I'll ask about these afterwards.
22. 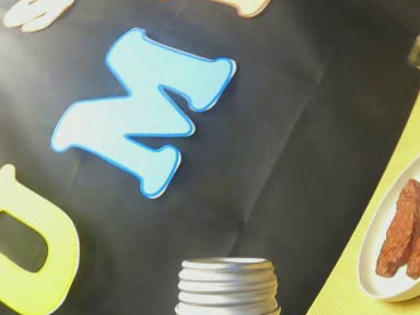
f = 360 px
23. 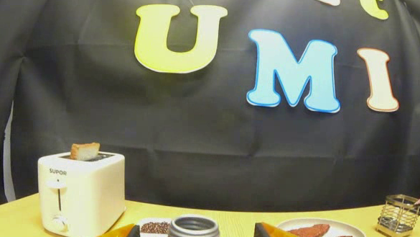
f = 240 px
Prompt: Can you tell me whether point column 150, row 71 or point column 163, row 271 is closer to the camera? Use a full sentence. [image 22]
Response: Of point column 150, row 71 and point column 163, row 271, nearest the camera position is point column 163, row 271.

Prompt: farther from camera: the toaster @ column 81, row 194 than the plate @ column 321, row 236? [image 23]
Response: no

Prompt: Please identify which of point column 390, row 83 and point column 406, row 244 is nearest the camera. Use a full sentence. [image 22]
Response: Between point column 390, row 83 and point column 406, row 244, the lens is nearest to point column 406, row 244.

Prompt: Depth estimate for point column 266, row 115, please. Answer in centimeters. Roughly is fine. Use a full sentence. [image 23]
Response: The distance between the lens and point column 266, row 115 is 68 centimeters.

